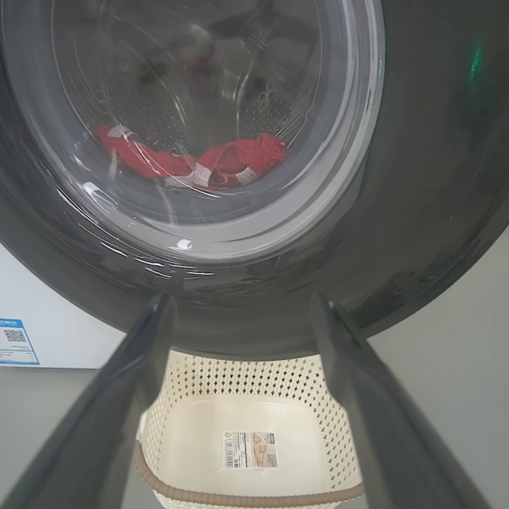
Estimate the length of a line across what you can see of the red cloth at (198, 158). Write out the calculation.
True span ≈ 20.3 cm
Edge pixels: (117, 154), (277, 163)
Span in pixels = sqrt((277 - 117)^2 + (163 - 154)^2) = 160 px
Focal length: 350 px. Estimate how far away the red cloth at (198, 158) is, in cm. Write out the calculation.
Depth = focal length * true span / span in pixels = 350 * 20.3 / 160 = 44.4 cm
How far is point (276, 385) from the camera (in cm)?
59.8
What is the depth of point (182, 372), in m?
0.556
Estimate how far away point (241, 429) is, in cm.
56.5
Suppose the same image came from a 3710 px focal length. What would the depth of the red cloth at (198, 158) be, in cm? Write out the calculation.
Depth = focal length * true span / span in pixels = 3710 * 20.3 / 160 = 470.7 cm
